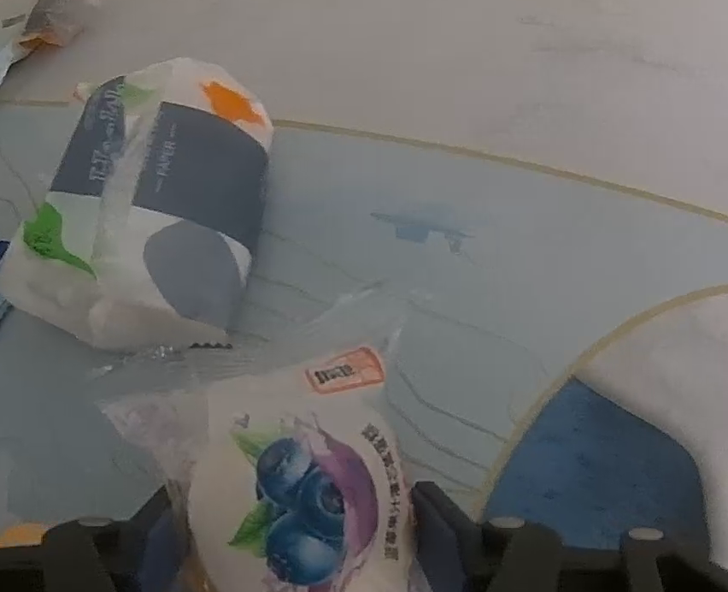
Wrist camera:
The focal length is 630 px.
Okay, point (555, 177) versus the round marbled counter at (490, 45): which one's closer to the camera?
point (555, 177)

depth from camera for point (585, 375)
(in cm)
19.3

Need depth of point (566, 68) from the camera. (in cm)
27.4

Distance between the round marbled counter at (490, 45) and point (566, 68) please
(in cm)
3.8

I want to know how far point (209, 96) is from the camera. (in cm)
22.2

